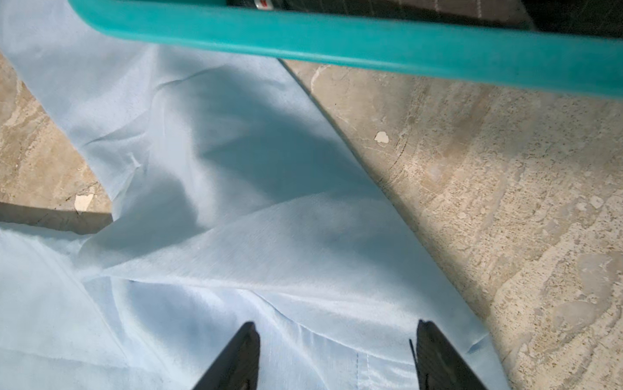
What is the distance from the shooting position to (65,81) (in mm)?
251

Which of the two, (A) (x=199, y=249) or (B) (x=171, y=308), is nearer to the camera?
(A) (x=199, y=249)

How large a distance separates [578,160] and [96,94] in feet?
1.114

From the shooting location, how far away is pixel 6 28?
0.267 meters

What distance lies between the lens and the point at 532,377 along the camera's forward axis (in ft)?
0.547

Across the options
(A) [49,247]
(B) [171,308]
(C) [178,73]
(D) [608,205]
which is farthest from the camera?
(A) [49,247]

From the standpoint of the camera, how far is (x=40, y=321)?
267mm

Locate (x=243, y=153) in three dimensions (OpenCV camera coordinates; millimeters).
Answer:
(-39, -23, 172)

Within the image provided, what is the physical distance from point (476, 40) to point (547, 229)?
0.139 meters

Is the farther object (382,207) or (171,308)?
(171,308)

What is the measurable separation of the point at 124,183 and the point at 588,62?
270 millimetres

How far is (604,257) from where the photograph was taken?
152mm

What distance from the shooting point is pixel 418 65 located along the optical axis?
0.077 metres

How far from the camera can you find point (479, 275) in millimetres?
172

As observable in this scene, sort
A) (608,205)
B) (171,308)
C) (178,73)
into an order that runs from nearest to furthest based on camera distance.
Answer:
1. (608,205)
2. (178,73)
3. (171,308)

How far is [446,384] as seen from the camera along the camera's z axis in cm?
6.9

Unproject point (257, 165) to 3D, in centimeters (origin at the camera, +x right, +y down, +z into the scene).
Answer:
(-3.0, -1.6, 16.9)

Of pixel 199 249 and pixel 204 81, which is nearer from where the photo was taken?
pixel 199 249

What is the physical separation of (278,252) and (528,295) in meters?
0.144

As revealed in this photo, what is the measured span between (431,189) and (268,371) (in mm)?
158

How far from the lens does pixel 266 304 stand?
21.1 cm

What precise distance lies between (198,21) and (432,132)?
0.138 m

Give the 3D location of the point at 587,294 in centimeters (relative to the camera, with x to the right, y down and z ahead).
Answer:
(15.4, 5.2, 15.6)
